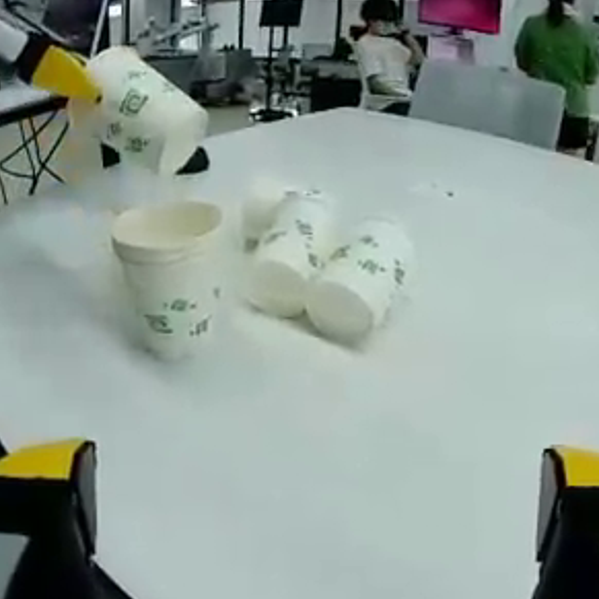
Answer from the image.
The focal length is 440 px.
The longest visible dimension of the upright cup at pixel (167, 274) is 10.6 cm.
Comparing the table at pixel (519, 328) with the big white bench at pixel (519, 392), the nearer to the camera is the big white bench.
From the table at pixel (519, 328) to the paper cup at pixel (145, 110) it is 32.9 cm.
